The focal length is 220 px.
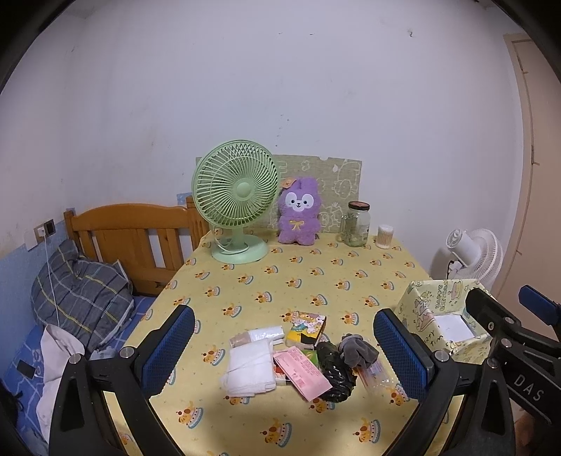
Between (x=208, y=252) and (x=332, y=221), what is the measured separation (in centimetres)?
45.3

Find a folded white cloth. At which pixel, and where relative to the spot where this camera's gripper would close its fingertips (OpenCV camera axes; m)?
(251, 368), offset (-0.042, 0.131, 0.123)

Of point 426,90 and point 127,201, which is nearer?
point 426,90

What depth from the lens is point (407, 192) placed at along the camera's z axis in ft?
2.365

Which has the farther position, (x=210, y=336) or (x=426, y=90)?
(x=426, y=90)

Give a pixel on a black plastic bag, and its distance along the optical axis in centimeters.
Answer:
(335, 374), 24.8 centimeters

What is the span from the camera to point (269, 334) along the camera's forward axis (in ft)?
1.111

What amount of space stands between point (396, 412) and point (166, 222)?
90.1 centimetres

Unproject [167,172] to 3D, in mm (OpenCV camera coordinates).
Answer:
(-443, -281, 714)

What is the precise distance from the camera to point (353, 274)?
539 millimetres

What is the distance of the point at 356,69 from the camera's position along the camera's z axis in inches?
21.37

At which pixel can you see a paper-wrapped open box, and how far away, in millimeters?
(445, 323), 330 millimeters

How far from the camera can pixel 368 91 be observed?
0.576 metres

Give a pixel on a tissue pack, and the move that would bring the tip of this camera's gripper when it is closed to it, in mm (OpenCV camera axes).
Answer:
[305, 330], offset (38, 107, 209)

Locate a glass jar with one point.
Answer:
[356,223]

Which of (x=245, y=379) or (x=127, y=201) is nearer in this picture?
(x=245, y=379)

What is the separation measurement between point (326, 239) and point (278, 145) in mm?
364

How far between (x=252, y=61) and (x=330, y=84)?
0.283m

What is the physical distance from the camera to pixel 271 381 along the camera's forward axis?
23.8cm

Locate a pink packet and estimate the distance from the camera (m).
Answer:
[303,372], 0.255 m

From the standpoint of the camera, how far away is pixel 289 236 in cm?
69.4

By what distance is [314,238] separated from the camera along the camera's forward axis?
0.751 metres

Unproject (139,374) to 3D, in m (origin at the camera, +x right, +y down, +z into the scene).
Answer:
(-0.051, 0.046, 0.054)
